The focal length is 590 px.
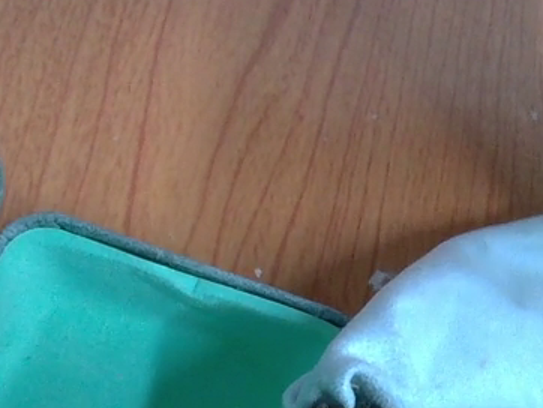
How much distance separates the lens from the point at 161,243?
0.124 m

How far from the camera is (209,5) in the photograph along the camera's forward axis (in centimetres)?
14.6

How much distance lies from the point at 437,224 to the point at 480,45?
0.061 m

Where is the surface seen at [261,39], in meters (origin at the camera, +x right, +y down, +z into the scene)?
(-0.002, -0.040, 0.147)

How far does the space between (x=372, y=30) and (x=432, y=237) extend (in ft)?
0.193

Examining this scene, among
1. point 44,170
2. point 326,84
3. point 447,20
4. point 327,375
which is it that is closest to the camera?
point 327,375

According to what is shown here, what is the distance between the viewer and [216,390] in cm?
11.2

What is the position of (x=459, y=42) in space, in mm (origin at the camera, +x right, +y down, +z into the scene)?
(55, -47, 167)

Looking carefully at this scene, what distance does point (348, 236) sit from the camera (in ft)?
0.447

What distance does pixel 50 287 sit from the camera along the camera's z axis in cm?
10.6

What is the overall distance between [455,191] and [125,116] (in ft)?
0.270

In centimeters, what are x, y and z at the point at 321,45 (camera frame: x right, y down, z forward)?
(1.3, -4.1, 15.2)

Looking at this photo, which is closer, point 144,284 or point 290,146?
point 144,284

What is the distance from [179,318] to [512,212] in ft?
0.309

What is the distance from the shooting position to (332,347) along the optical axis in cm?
9.6

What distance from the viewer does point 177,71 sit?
0.138m

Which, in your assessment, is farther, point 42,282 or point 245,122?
point 245,122

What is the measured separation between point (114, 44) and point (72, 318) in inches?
2.45

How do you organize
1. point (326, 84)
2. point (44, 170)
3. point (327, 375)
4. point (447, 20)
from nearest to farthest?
point (327, 375), point (44, 170), point (326, 84), point (447, 20)

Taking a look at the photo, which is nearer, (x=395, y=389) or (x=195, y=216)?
(x=395, y=389)

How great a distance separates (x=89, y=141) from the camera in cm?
12.7

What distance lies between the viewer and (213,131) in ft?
0.445
